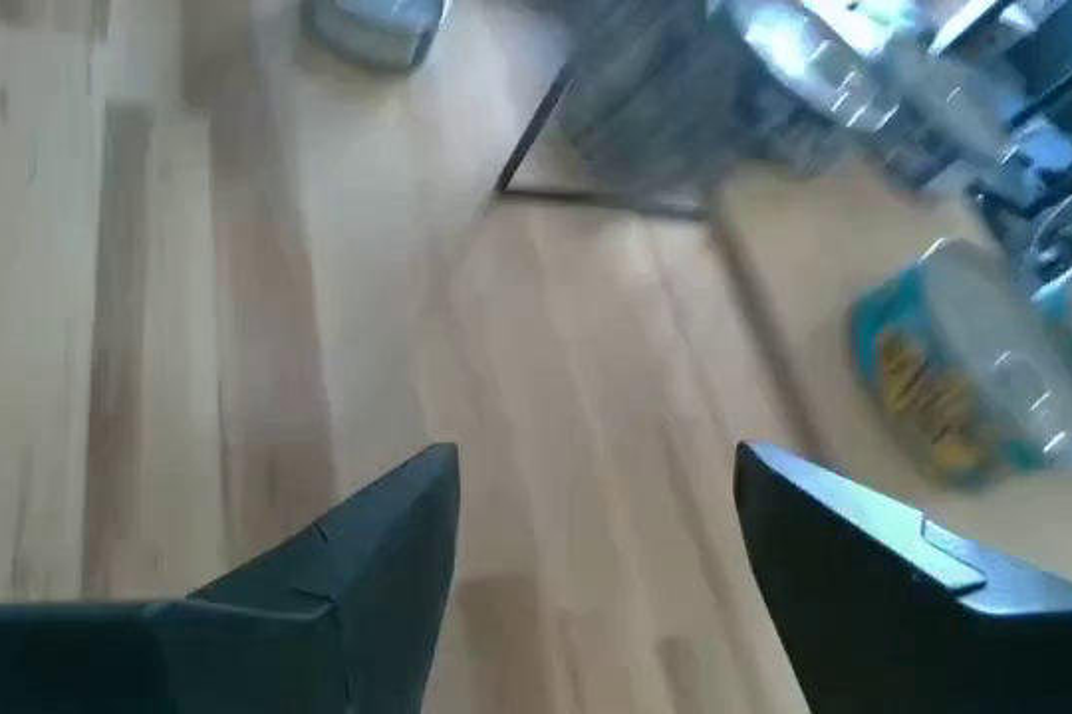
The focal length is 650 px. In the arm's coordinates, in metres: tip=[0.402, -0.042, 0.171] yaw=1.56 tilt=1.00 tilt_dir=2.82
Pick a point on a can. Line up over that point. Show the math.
Can: pixel (991, 403)
Going straight down, the gripper lands at: (368, 636)
Gap right in the image ≈ 0.142 m
Gap up in the image ≈ 0.052 m
Image right, in the arm's axes = (cos(yaw), sin(yaw)) = (cos(1.56), sin(1.56)) = (0.011, 1.000)
Image up, in the arm's axes = (-sin(yaw), cos(yaw)) = (-1.000, 0.011)
Move = gap right × image right + gap up × image up = 0.142 × (0.011, 1.000) + 0.052 × (-1.000, 0.011) = (-0.050, 0.143) m
Goal = tip + move = (0.402, -0.042) + (-0.050, 0.143) = (0.352, 0.101) m
Length of the move = √((-0.050)² + 0.143²) = 0.151 m
Lined up before moving (within 0.02 m)? 0.151 ≥ 0.02, so no
